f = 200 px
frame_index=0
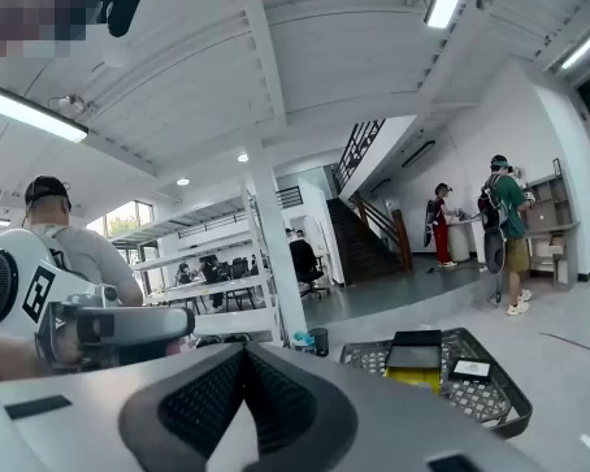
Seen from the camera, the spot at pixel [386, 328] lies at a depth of 2.2 m.
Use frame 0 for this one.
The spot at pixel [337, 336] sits 2.3 m from the camera.
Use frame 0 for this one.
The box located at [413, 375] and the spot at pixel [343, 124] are 2.7 m apart.
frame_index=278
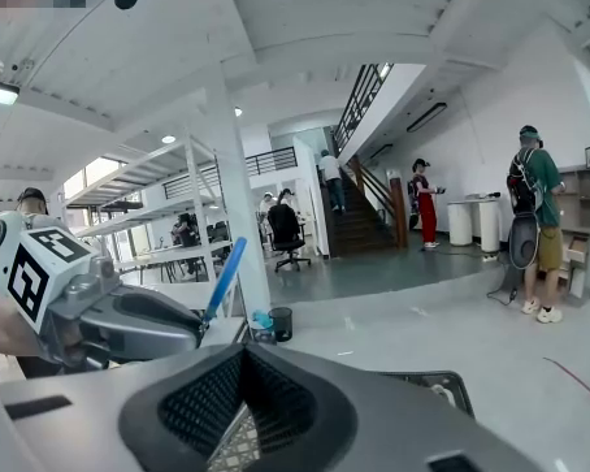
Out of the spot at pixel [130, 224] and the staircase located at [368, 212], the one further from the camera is the staircase located at [368, 212].
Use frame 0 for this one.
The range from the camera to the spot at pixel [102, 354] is 0.1 m.
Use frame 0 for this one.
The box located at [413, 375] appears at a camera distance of 0.6 m.
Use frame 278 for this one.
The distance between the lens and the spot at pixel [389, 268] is 2.6 m.
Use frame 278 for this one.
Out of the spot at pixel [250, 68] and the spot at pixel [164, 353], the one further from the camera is the spot at pixel [250, 68].
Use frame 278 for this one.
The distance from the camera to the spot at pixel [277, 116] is 6.7 m.
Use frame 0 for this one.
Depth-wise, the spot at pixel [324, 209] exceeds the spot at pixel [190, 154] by 1.9 m.
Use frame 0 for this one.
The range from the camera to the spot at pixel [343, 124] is 2.4 m.
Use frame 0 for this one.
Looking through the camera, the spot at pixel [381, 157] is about 4.0 m away.
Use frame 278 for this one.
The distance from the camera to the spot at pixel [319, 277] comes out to 2.7 m.
